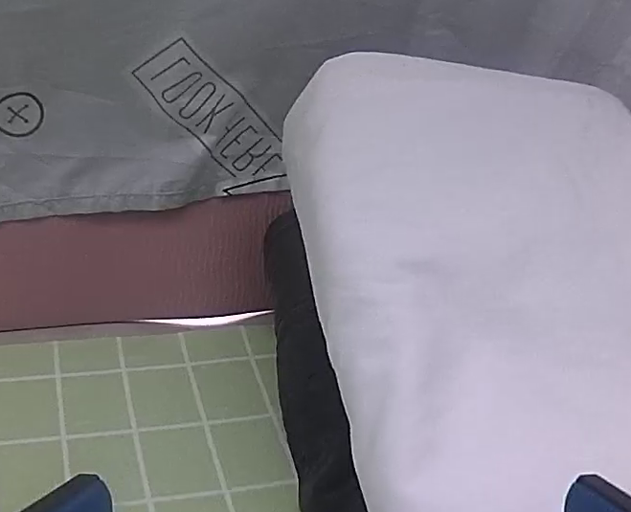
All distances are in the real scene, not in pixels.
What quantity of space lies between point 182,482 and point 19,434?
3.09 inches

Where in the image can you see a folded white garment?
(541, 307)

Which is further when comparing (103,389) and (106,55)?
(106,55)

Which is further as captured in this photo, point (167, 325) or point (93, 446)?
point (167, 325)

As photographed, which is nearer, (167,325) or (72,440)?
(72,440)

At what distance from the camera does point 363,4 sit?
1.313 ft

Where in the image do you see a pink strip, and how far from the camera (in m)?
[5,278], 0.385 m

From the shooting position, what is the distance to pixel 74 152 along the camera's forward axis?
15.26 inches

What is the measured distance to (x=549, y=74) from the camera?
44.4cm

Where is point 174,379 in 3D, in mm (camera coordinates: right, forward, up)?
(-68, 337, -59)

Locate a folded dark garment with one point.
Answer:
[330,460]

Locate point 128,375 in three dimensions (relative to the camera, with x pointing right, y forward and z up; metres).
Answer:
(-0.091, 0.335, -0.057)

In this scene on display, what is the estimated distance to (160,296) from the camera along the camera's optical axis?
395 mm

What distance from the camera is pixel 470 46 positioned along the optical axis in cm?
42.9

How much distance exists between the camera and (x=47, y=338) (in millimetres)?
350

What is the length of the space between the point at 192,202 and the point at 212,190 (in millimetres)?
13

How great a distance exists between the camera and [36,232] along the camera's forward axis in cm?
39.2

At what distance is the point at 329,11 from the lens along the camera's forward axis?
0.398 meters

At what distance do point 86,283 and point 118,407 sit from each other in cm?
10.2
